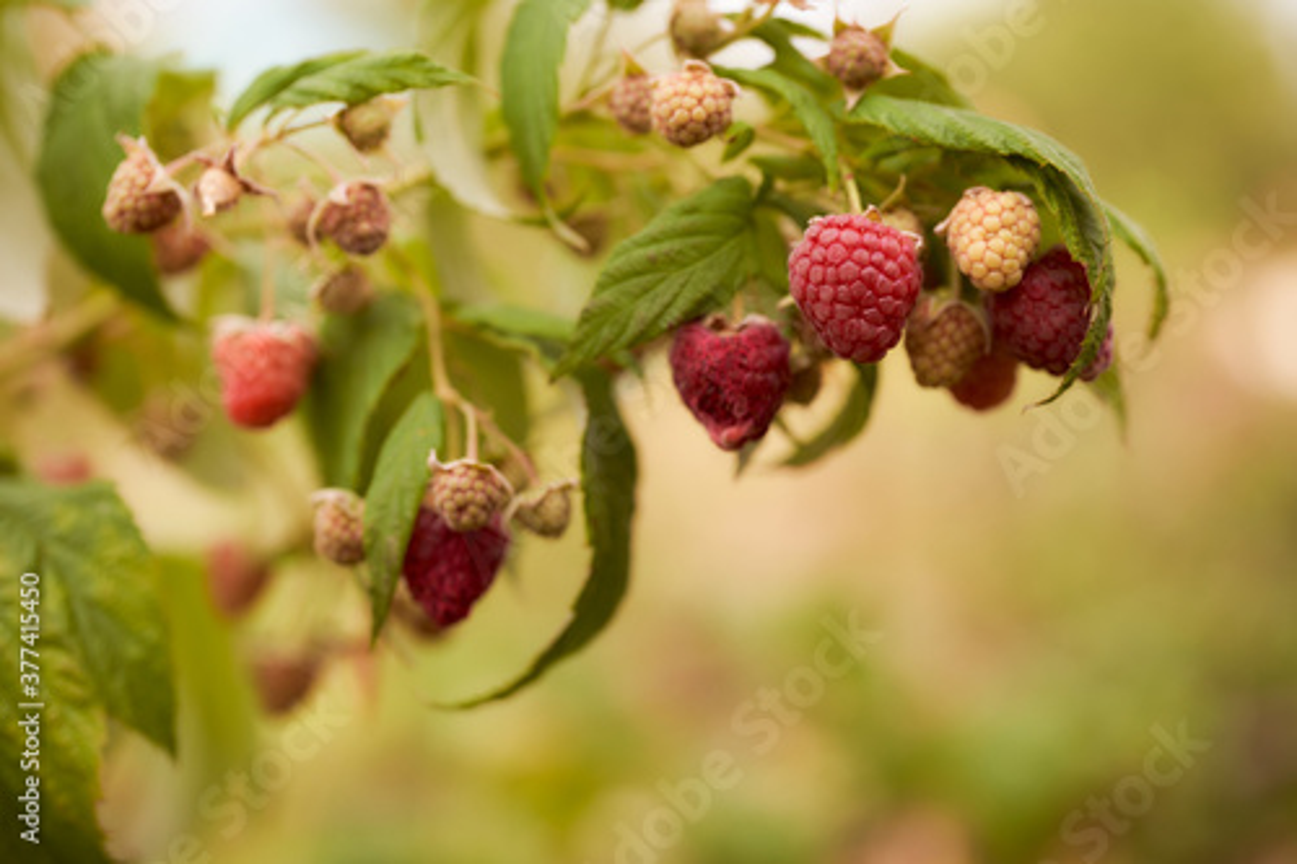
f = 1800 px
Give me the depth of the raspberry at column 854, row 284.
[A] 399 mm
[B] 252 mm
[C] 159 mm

B

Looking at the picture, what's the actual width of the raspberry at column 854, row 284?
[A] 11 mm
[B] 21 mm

B

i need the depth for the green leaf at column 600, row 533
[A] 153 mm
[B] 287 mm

B

